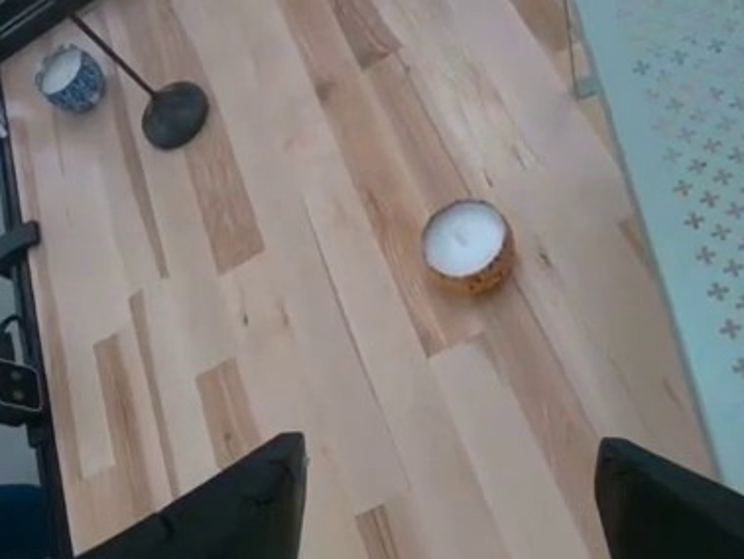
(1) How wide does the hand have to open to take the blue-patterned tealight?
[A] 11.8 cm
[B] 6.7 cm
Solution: B
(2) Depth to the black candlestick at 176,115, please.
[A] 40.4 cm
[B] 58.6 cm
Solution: B
